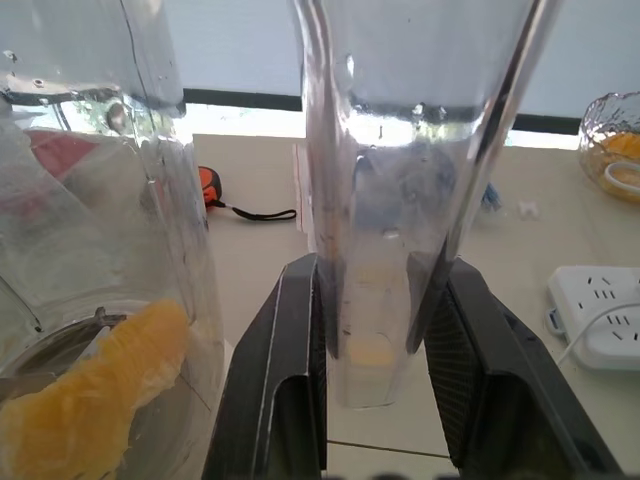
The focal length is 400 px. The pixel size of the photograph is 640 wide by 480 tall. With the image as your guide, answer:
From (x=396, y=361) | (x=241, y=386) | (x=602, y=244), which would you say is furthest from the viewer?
(x=602, y=244)

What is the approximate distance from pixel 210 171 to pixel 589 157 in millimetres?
443

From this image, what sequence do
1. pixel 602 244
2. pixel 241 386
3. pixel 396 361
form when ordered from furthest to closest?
pixel 602 244 → pixel 396 361 → pixel 241 386

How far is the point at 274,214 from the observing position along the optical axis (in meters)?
0.425

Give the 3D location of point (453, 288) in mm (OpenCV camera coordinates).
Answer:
(25, 9, 73)

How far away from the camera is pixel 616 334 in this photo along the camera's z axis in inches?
11.71

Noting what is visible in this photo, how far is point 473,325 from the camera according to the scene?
0.065 metres

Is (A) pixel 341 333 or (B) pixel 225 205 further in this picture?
(B) pixel 225 205

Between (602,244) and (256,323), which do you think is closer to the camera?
(256,323)

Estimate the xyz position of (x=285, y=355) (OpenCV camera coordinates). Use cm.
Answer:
(-0.5, 1.8, 6.1)

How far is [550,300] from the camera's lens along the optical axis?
0.350m

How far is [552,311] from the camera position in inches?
13.28

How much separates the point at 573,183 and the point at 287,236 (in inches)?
13.62

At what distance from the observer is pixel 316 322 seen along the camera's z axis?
0.068 meters

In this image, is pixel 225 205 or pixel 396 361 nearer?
pixel 396 361

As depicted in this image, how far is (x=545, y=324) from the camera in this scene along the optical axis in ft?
1.096

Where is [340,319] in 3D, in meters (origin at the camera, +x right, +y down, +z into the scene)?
(0.005, 0.015, 0.076)

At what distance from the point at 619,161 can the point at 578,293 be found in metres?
0.207

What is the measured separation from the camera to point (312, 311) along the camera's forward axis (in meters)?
0.069

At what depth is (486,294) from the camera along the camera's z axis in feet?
0.236

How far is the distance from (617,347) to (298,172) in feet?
1.145

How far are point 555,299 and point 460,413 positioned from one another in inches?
12.79

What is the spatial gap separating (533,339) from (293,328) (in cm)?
3.9
